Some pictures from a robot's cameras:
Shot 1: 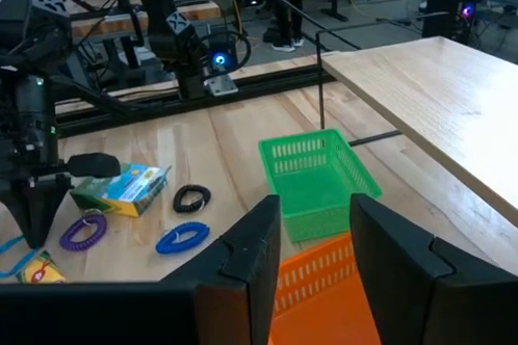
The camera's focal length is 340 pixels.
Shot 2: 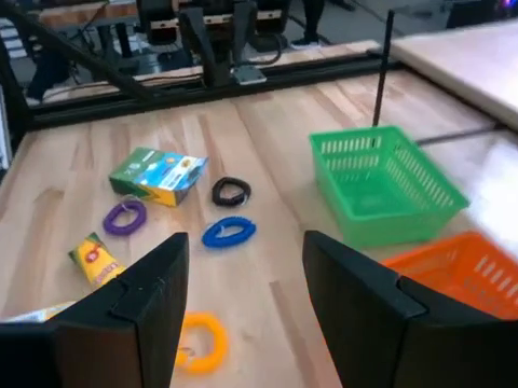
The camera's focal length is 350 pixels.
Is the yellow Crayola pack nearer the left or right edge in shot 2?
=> left
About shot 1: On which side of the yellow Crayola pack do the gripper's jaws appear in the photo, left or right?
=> right
